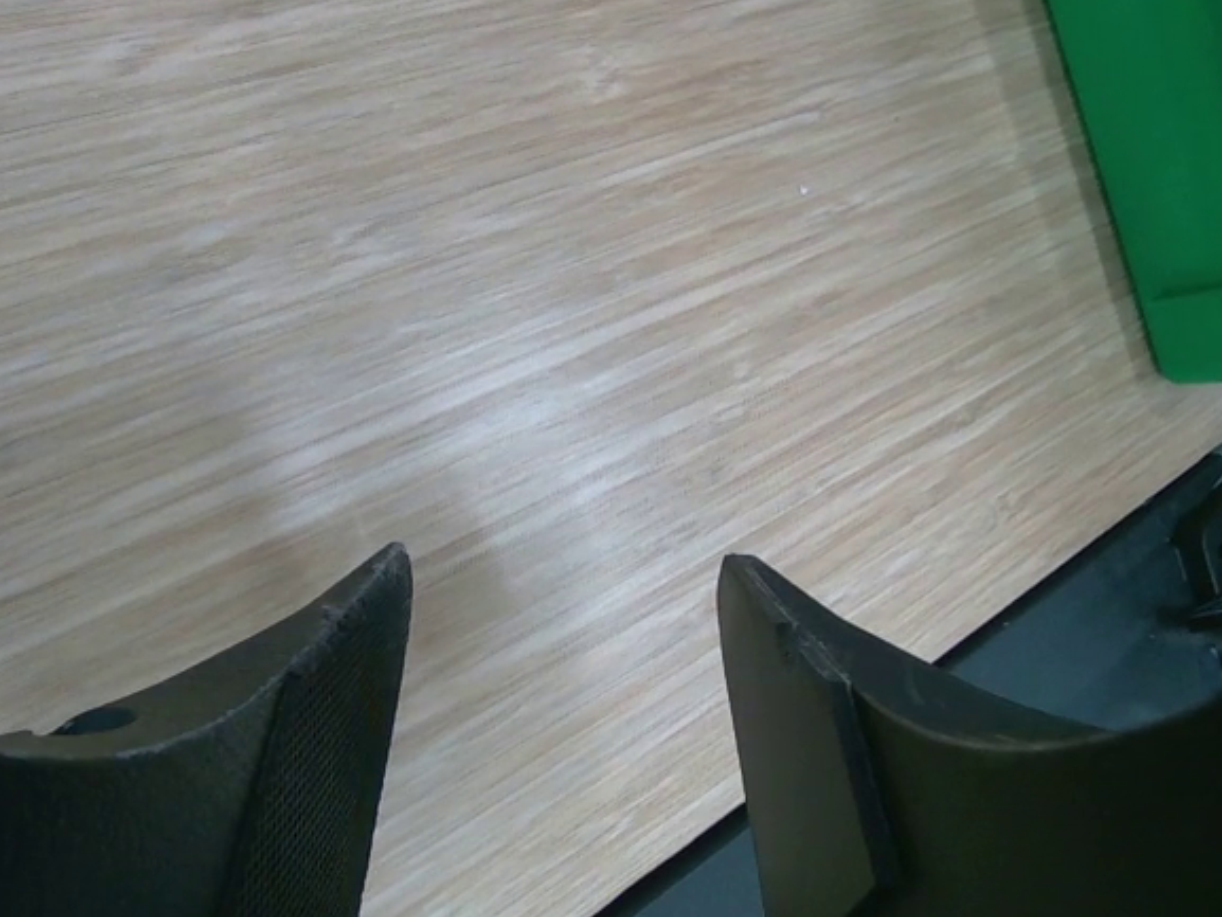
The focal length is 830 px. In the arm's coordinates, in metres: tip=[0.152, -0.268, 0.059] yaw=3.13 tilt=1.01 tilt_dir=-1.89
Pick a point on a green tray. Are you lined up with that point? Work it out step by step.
Green tray: at (1161, 30)
Spot straight below the gripper: (484, 559)
Offset right in the image ~ 0.201 m
Offset up in the image ~ 0.157 m
Image right, in the arm's axes = (cos(yaw), sin(yaw)) = (cos(3.13), sin(3.13)) = (-1.000, 0.012)
Image up, in the arm's axes = (-sin(yaw), cos(yaw)) = (-0.012, -1.000)
Move = offset right * image right + offset up * image up = 0.201 * (-1.000, 0.012) + 0.157 * (-0.012, -1.000) = (-0.203, -0.155) m
Goal = tip + move = (0.152, -0.268) + (-0.203, -0.155) = (-0.051, -0.423) m
Length of the move = sqrt((-0.203)**2 + (-0.155)**2) = 0.255 m
Lined up (within 0.02 m)? 0.255 >= 0.02, so no
